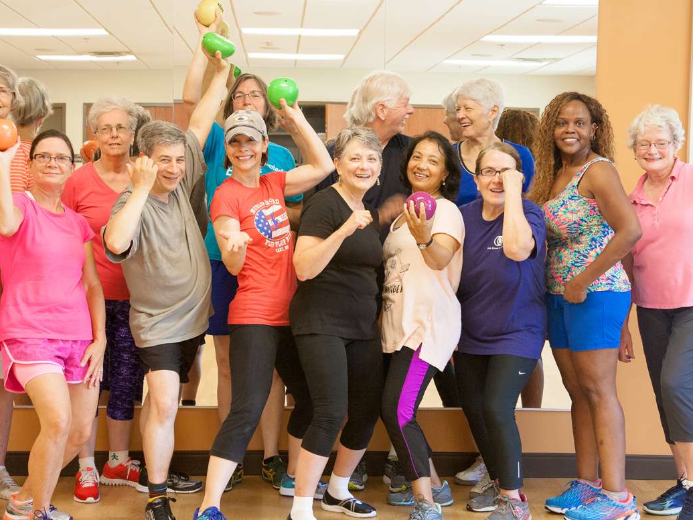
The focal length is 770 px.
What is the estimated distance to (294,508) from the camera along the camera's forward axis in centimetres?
282

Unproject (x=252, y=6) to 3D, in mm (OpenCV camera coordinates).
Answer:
(-431, -1156, 3506)

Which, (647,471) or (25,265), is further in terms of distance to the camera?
(647,471)

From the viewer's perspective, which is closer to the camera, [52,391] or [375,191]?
[52,391]

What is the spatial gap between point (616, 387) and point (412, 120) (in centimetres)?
152

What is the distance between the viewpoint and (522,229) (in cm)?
276

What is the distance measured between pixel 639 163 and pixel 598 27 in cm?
80

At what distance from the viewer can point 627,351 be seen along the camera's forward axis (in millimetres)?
3323

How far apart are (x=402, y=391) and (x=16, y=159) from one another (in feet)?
6.16

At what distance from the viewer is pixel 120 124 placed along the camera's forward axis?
3.24 meters

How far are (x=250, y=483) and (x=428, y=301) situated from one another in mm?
1287

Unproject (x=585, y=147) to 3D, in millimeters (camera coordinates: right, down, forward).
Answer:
(949, -448, 3080)

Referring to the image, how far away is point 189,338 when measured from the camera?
2.83 m

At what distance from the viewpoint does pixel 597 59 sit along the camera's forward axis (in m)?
3.56

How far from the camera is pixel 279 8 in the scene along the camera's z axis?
3.52 metres

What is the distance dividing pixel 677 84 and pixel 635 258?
3.08ft

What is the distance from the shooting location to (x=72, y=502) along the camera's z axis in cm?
321

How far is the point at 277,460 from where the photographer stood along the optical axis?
3430mm

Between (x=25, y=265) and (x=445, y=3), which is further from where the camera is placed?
(x=445, y=3)

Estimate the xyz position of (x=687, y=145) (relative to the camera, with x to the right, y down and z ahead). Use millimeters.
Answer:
(1544, -519, 3515)

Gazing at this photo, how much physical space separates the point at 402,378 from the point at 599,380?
0.80m
